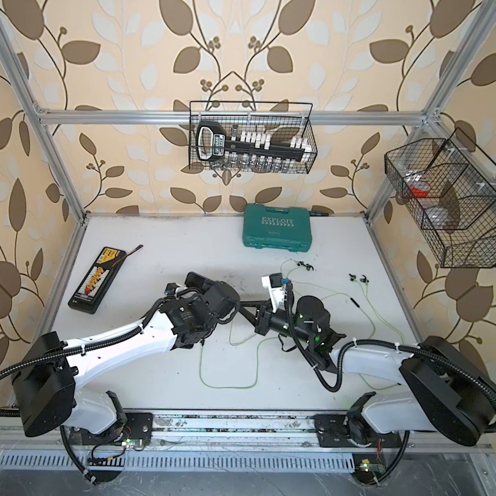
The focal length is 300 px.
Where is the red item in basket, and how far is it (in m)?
(420, 189), 0.822 m
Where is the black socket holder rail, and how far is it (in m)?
(243, 149), 0.852 m
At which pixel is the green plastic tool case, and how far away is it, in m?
(290, 229), 1.127 m
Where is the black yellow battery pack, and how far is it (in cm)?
(89, 294), 95.9 cm
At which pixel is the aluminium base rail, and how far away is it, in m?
(332, 440), 0.737 m
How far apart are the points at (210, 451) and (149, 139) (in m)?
0.916
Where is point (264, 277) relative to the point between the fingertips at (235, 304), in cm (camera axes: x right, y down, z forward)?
6.6, -7.6, -5.7
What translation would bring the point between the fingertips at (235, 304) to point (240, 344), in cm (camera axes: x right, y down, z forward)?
2.2, 13.5, 9.2
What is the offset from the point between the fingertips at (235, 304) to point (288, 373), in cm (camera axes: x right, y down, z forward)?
14.9, 19.8, 3.8
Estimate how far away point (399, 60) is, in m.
0.830
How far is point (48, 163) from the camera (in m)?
1.049
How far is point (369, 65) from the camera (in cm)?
84.0
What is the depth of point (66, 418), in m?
0.457
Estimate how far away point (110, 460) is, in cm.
74.0
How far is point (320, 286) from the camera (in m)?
1.024
